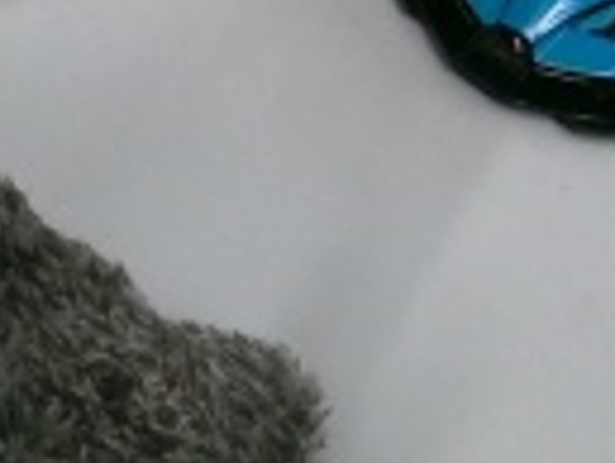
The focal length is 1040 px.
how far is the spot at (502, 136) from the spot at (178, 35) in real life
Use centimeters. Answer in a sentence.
Measured point to point, the spot at (178, 35) and the spot at (502, 136) are 7.2 cm apart.

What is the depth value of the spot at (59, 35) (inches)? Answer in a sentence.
From the lens, the spot at (59, 35) is about 8.2 in away.

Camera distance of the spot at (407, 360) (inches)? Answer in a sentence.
Seen from the camera, the spot at (407, 360) lies at a depth of 7.8 in.

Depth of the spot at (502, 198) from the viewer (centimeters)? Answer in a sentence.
The range from the camera to the spot at (502, 198) is 22.1 cm.

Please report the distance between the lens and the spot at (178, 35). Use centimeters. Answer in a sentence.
The distance from the camera to the spot at (178, 35) is 21.7 cm.

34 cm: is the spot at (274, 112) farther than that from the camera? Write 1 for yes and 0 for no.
0

